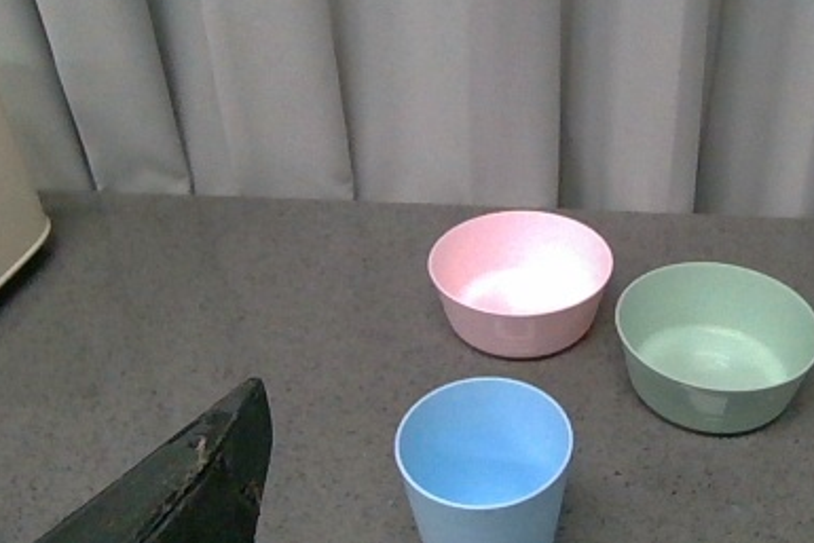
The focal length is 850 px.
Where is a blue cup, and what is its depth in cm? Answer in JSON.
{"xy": [483, 444], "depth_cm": 41.4}
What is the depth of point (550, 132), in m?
0.681
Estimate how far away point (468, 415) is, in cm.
40.5
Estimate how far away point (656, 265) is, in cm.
63.2
